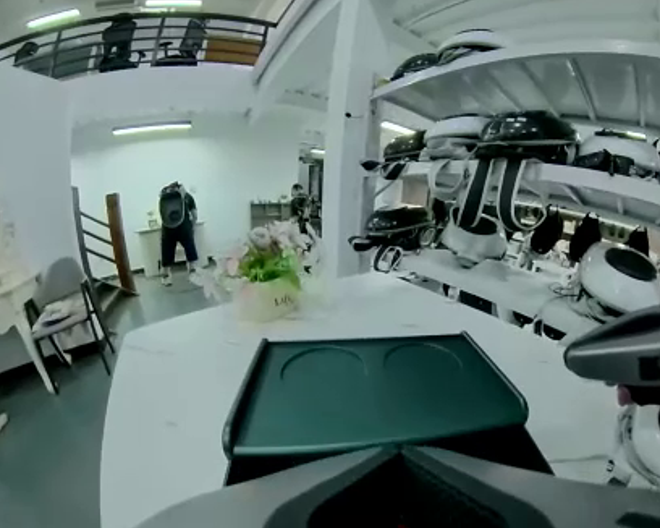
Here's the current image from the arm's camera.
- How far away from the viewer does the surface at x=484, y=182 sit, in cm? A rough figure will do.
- Around 69 centimeters.
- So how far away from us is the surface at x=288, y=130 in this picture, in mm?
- Around 4642 millimeters.
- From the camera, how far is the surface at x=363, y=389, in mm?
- Around 197 millimeters.
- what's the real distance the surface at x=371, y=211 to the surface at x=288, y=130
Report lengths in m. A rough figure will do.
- Around 4.03 meters.
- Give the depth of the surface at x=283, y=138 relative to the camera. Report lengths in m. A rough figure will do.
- Around 4.64 meters.
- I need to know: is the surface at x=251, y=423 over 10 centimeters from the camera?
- Yes.
